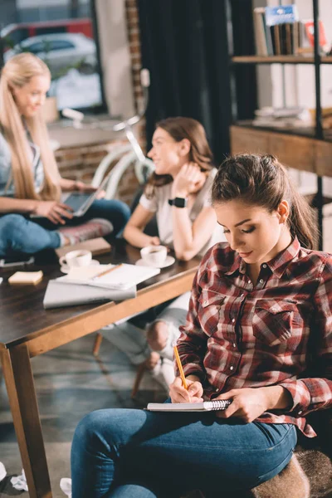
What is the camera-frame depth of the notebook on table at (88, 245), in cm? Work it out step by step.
Edges: (56, 254), (109, 243)
Real size across the view: about 19.5 cm
Size in pixels = sqrt((109 - 56)^2 + (254 - 243)^2) = 54 px
Focal length: about 580 px
Distance = focal length * real size / size in pixels = 580 * 19.5 / 54 = 209.4 cm
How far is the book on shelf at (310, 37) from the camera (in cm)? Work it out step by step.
Edges: (311, 20), (311, 54)
Real size across the view: about 16.4 cm
Size in pixels = 54 - 20 = 34 px
Distance = focal length * real size / size in pixels = 580 * 16.4 / 34 = 279.8 cm
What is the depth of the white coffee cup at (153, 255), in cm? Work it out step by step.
Edges: (140, 254), (167, 254)
Real size across the view: about 8.8 cm
Size in pixels = 167 - 140 = 27 px
Distance = focal length * real size / size in pixels = 580 * 8.8 / 27 = 189.0 cm
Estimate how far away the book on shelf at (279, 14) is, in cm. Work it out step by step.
Edges: (265, 17), (297, 13)
Real size across the view: about 15.8 cm
Size in pixels = sqrt((297 - 265)^2 + (17 - 13)^2) = 32 px
Distance = focal length * real size / size in pixels = 580 * 15.8 / 32 = 286.4 cm
